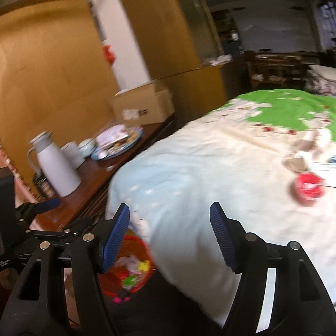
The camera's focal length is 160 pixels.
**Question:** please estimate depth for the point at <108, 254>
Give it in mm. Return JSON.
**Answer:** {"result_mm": 73}

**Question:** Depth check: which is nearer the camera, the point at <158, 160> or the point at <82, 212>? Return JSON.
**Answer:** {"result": "point at <158, 160>"}

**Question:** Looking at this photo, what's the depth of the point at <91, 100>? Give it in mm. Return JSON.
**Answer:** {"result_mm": 984}

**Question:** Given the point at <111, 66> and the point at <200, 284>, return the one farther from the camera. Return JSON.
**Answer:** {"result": "point at <111, 66>"}

